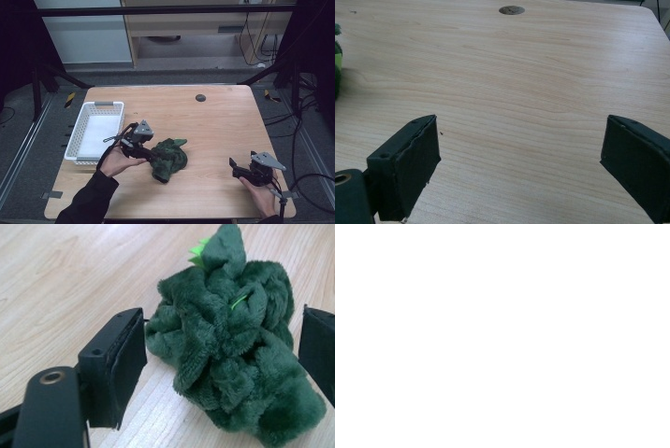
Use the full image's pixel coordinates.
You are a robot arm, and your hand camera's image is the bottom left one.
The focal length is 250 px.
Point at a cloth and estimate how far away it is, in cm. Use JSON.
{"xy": [229, 339], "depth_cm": 14.6}
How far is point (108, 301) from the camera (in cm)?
24.9
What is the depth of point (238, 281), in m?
0.165
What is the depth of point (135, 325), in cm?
9.1
